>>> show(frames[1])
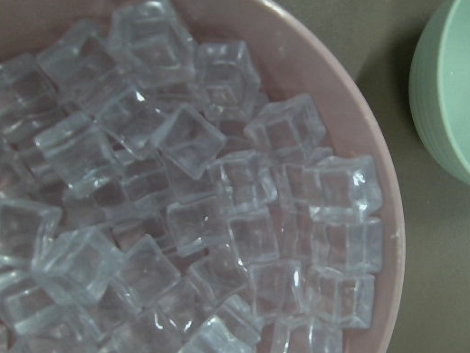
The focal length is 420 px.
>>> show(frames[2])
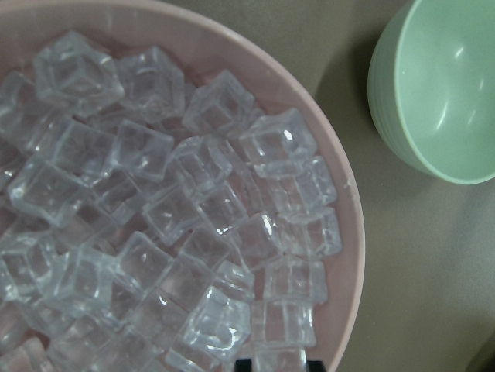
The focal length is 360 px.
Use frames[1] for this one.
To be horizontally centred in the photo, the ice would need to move left.
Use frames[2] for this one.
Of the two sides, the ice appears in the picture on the left.
